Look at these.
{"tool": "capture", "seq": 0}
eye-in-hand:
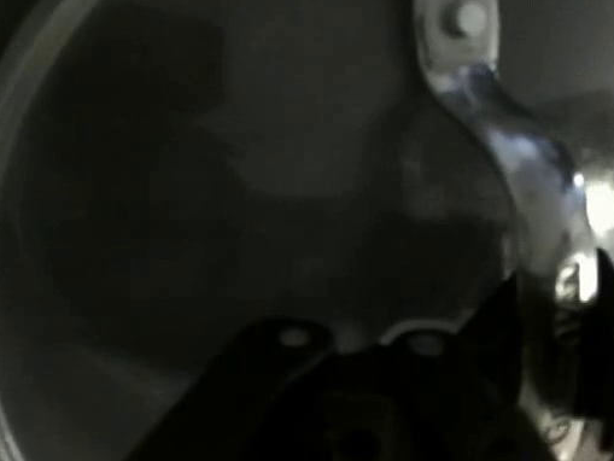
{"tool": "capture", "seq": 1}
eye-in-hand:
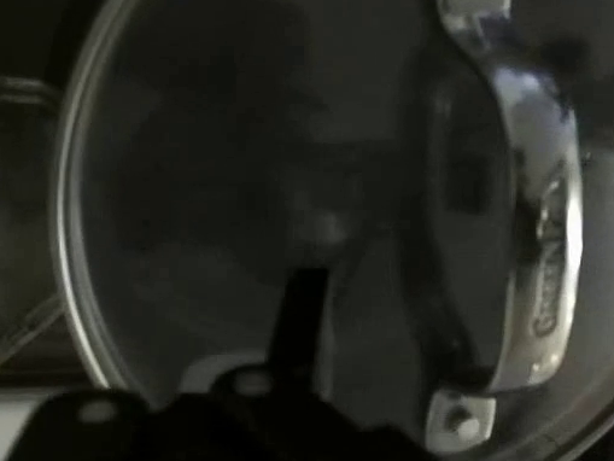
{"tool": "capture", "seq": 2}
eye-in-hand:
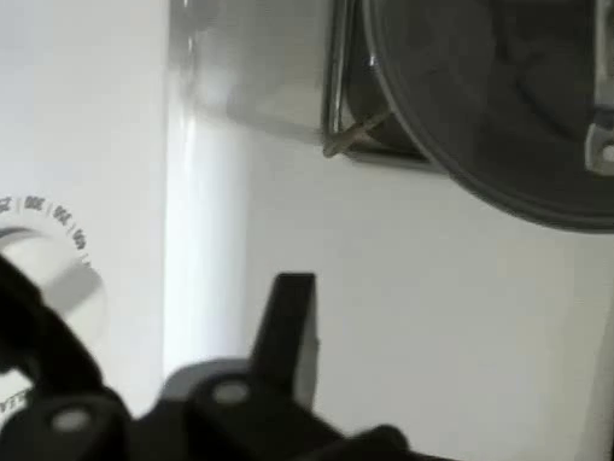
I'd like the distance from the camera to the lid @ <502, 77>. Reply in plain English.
The lid @ <502, 77> is at a depth of 12.1 in.

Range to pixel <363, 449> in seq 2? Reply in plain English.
By my estimate, pixel <363, 449> in seq 2 is 3.8 in from the camera.

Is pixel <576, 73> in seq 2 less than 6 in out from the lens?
no

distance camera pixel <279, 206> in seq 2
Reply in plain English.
The depth of pixel <279, 206> in seq 2 is 18.8 in.

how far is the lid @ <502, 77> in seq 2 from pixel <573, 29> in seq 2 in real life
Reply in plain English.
Taking depth into account, pixel <573, 29> in seq 2 and the lid @ <502, 77> in seq 2 are 1.1 in apart.

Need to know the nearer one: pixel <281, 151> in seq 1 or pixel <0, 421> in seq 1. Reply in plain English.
From the camera's viewpoint, the closer of pixel <281, 151> in seq 1 and pixel <0, 421> in seq 1 is pixel <281, 151> in seq 1.

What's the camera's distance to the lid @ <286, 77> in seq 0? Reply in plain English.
The lid @ <286, 77> in seq 0 has a depth from the camera of 6.1 in.

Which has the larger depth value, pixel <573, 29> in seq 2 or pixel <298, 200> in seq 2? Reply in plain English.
Of pixel <573, 29> in seq 2 and pixel <298, 200> in seq 2, the one with the larger depth is pixel <298, 200> in seq 2.

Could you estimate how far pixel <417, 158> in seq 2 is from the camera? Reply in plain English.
Relative to the camera, pixel <417, 158> in seq 2 sits at a depth of 17.7 in.

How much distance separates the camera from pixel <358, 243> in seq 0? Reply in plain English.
The distance between the lens and pixel <358, 243> in seq 0 is 6.4 in.

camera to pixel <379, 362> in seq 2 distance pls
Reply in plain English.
Looking through the camera, pixel <379, 362> in seq 2 is about 19.5 in away.

